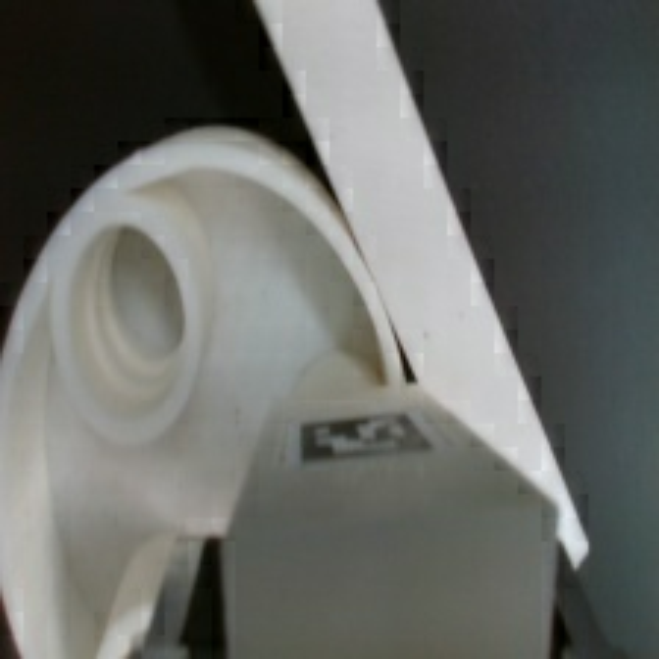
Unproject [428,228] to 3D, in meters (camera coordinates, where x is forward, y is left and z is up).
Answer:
(0.109, -0.022, 0.013)

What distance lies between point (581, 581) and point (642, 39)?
10.1cm

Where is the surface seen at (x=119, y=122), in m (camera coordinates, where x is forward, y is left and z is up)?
(0.128, 0.059, 0.031)

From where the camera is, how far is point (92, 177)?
13.0 cm

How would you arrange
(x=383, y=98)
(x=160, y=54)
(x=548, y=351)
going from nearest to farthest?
1. (x=383, y=98)
2. (x=160, y=54)
3. (x=548, y=351)

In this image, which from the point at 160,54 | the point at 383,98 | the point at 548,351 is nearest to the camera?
the point at 383,98

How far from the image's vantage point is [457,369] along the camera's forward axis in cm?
11.5

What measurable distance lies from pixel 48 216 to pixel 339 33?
0.09 m

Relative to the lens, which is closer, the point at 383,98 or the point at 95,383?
the point at 383,98

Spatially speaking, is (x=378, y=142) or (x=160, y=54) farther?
(x=160, y=54)

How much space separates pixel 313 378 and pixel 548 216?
3.02 inches

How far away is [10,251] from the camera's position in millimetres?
131

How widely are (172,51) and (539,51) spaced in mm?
104

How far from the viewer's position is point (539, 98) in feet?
0.45

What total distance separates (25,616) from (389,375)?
107 millimetres

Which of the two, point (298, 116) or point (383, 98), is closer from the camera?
point (383, 98)

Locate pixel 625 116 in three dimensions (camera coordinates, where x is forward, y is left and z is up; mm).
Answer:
(139, -87, 35)

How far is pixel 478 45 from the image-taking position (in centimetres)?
13.3

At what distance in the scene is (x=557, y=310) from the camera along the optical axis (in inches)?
5.78

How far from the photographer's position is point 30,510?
0.13 metres

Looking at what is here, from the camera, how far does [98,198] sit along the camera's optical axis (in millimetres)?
113

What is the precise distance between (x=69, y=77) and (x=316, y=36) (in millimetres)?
72

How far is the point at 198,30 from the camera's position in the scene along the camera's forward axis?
0.13 meters
